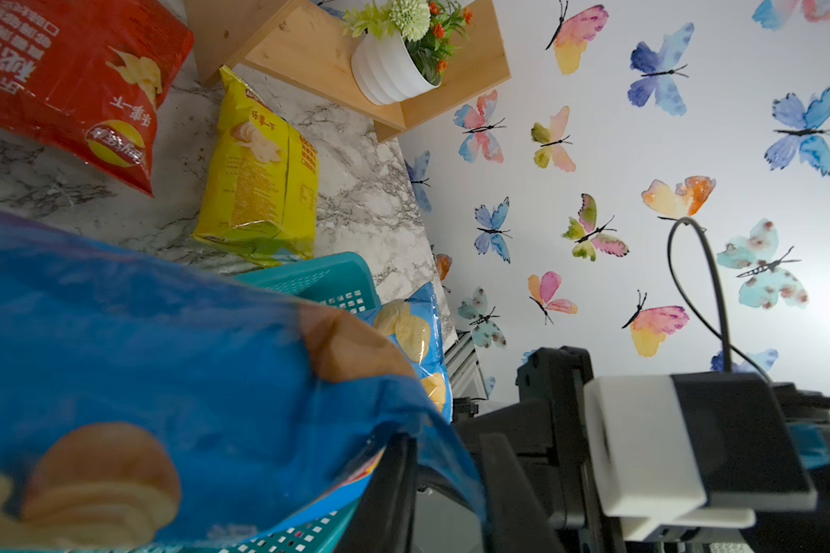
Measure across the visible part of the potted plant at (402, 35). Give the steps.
True size ≈ 16.4 cm
Edges: (366, 5), (445, 70)
Apparent size = sqrt((445 - 366)^2 + (70 - 5)^2) = 102 px
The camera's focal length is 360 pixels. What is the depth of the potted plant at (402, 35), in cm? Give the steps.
Depth = focal length * true size / apparent size = 360 * 16.4 / 102 = 57.9 cm
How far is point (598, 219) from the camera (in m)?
0.740
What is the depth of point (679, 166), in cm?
66.3
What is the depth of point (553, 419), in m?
0.152
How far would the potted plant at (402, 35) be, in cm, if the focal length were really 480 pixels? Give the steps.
Depth = focal length * true size / apparent size = 480 * 16.4 / 102 = 77.2 cm
